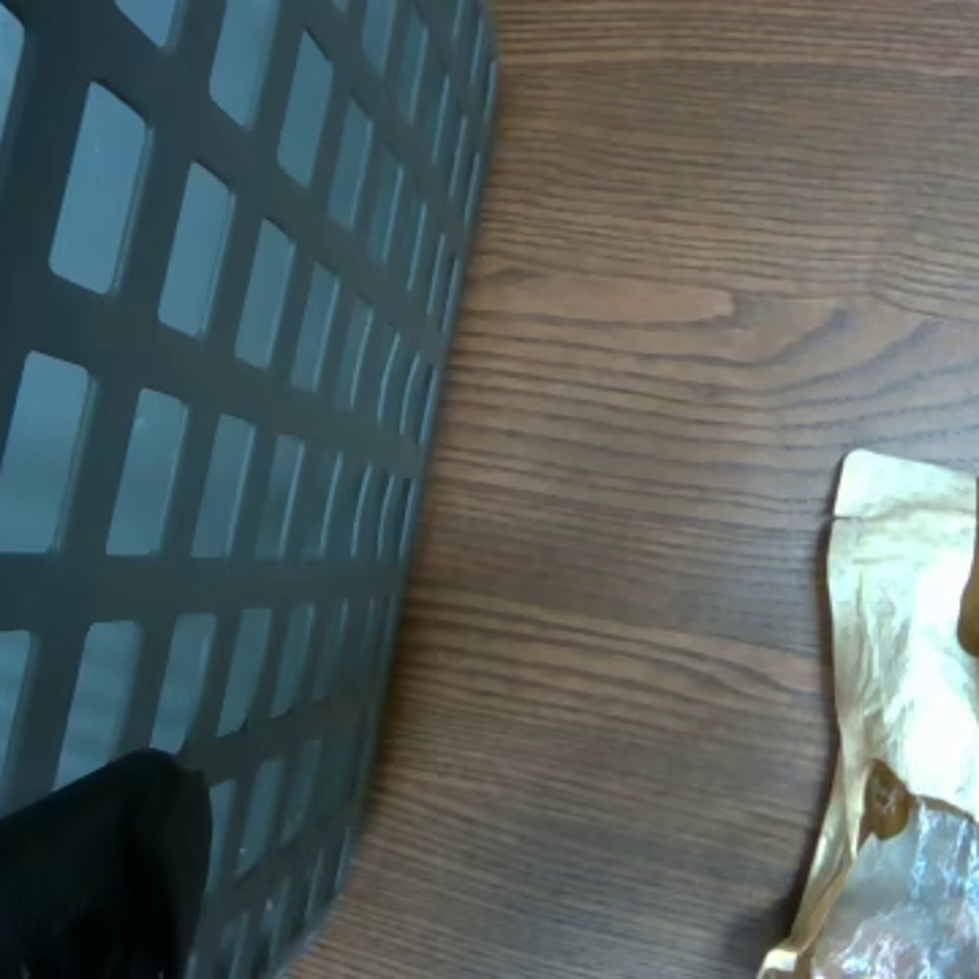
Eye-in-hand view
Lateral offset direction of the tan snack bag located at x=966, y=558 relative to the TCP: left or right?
right
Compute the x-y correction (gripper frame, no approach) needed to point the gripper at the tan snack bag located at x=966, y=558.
right by 109 mm / down by 66 mm
